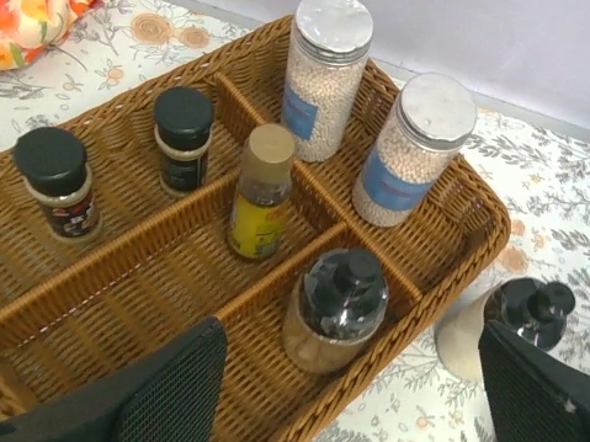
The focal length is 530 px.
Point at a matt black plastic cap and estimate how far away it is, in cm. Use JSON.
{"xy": [49, 154], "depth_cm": 33.0}
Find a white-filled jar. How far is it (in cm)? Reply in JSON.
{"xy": [331, 30], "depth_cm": 37.1}
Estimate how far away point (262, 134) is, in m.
0.322
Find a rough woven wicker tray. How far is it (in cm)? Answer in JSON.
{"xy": [42, 313], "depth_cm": 36.7}
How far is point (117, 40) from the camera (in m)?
0.505
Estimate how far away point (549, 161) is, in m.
0.593
